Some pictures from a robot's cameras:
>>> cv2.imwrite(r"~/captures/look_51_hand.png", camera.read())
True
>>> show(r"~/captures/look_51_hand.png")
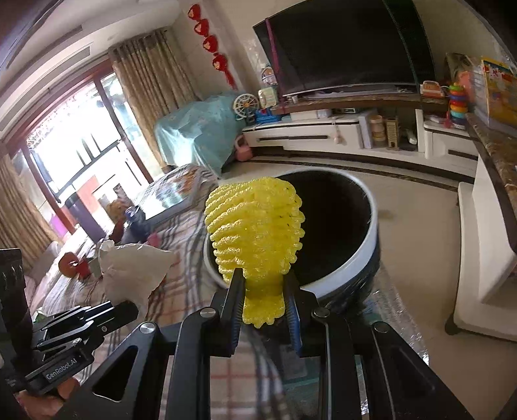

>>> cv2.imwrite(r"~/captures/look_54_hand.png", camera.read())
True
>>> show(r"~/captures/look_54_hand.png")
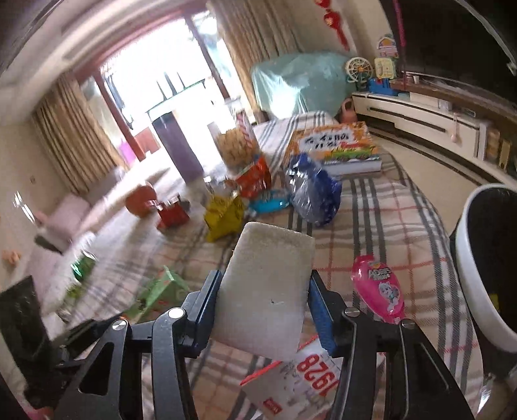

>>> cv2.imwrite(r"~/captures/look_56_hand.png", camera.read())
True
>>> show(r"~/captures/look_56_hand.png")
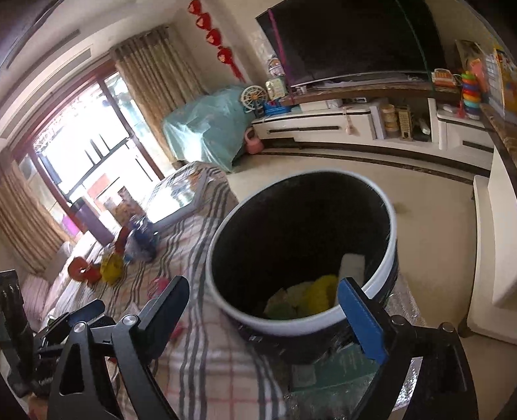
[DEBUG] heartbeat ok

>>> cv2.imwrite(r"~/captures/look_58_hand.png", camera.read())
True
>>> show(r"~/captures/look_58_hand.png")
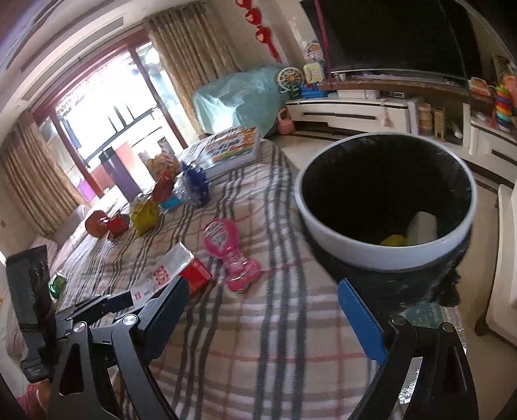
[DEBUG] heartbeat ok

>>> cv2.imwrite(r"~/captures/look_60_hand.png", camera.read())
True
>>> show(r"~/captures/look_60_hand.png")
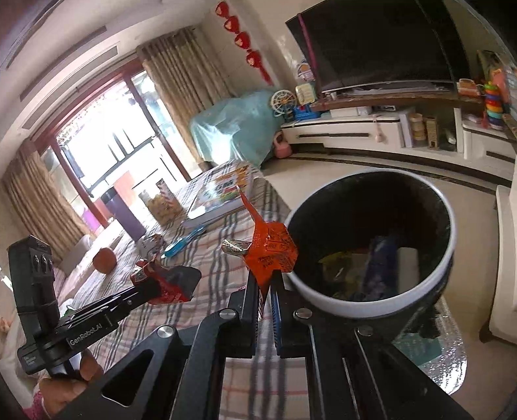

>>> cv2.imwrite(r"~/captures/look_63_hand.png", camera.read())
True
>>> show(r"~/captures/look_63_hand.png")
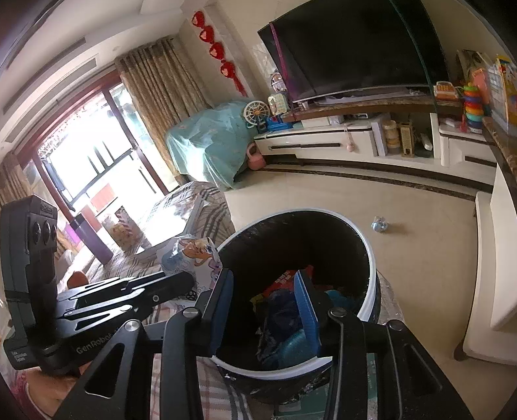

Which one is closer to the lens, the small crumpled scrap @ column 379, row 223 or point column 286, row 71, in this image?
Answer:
The small crumpled scrap @ column 379, row 223
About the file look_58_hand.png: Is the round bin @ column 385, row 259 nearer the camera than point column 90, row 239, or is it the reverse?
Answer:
The round bin @ column 385, row 259
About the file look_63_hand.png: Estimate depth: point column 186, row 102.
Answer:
236.3 cm
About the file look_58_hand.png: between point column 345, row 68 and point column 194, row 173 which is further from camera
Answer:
Point column 345, row 68
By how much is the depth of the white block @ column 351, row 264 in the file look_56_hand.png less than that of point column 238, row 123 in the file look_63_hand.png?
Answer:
161.4 cm
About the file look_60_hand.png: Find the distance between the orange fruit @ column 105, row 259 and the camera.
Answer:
50.5 cm
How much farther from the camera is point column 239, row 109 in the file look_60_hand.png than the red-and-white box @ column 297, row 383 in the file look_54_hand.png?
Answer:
182.8 cm
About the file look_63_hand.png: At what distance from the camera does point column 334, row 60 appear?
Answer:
96.8 cm
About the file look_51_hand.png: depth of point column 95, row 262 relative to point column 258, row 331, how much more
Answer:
10.0 cm
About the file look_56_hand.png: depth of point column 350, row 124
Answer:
109.7 cm
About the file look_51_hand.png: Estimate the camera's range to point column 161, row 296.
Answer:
23.1 cm
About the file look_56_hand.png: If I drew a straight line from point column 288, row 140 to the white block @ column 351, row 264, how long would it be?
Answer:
160.3 cm
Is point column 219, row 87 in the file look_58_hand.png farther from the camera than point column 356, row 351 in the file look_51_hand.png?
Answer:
Yes
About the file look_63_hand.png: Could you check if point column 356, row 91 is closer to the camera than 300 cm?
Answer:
Yes
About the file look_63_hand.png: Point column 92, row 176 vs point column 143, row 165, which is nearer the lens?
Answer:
Point column 143, row 165
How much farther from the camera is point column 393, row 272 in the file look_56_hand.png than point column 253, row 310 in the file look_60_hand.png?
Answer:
5.9 cm
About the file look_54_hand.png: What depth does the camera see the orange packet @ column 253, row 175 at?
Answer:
27.8 cm
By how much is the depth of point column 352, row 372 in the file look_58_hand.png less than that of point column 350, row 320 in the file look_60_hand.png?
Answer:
5.4 cm
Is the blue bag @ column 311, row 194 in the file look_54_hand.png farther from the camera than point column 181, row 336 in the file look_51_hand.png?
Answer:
Yes
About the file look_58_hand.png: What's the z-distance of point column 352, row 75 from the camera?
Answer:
116.4 cm
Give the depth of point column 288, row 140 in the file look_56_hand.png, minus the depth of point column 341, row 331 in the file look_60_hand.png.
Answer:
159.2 cm
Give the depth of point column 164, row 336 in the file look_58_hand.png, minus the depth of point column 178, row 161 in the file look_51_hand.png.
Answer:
-208.0 cm
